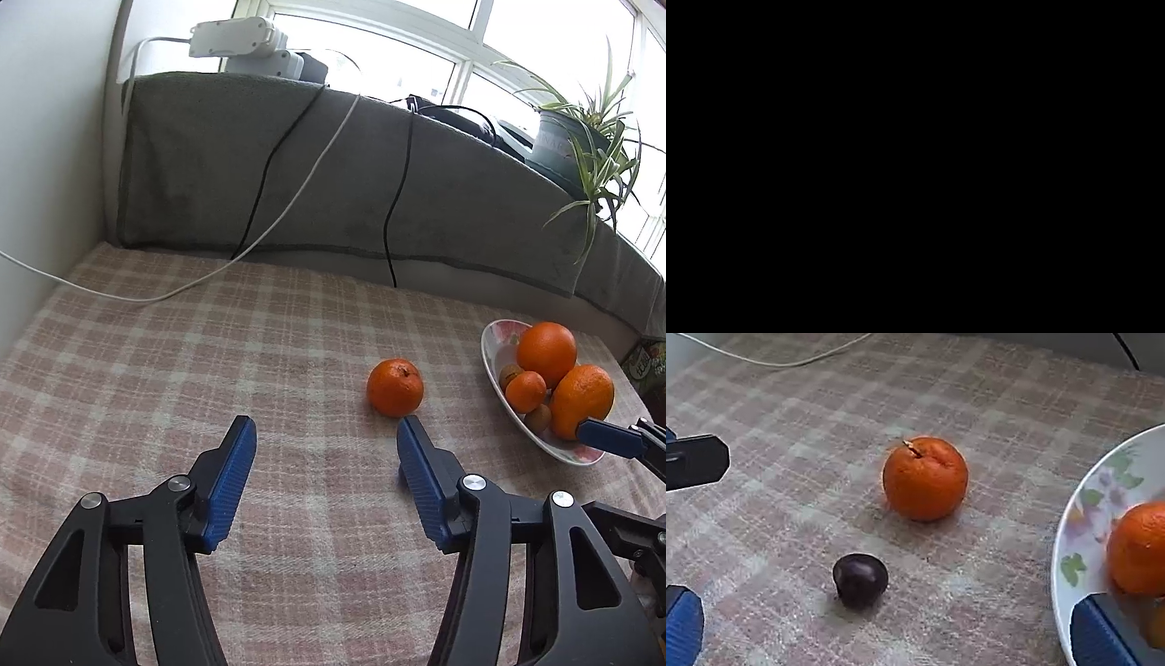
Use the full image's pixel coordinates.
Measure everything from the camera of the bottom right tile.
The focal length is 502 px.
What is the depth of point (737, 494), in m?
0.295
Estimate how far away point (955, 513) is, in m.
0.246
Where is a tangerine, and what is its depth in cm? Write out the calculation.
Position in the image: (926, 479)
Opposite edges: (917, 436), (934, 520)
Size in pixels = √((934 - 917)² + (520 - 436)²) = 86 px
True size ≈ 4.1 cm
Depth = focal length × true size / size in pixels = 502 × 4.1 / 86 = 23.9 cm
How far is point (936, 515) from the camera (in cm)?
23.7
